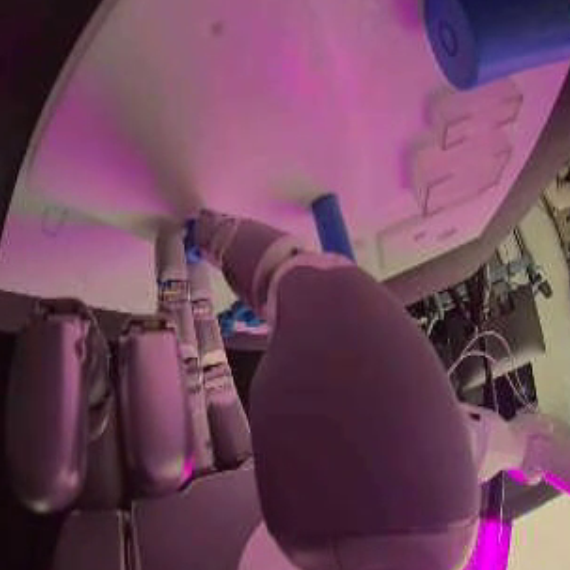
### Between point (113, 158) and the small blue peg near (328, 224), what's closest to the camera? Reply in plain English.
Point (113, 158).

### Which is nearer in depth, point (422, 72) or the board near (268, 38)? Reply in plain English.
The board near (268, 38), I think.

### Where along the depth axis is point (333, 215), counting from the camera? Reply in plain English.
Roughly 0.141 meters.

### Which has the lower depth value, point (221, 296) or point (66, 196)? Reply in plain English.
That would be point (66, 196).

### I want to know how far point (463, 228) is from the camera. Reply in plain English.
0.271 meters from the camera.

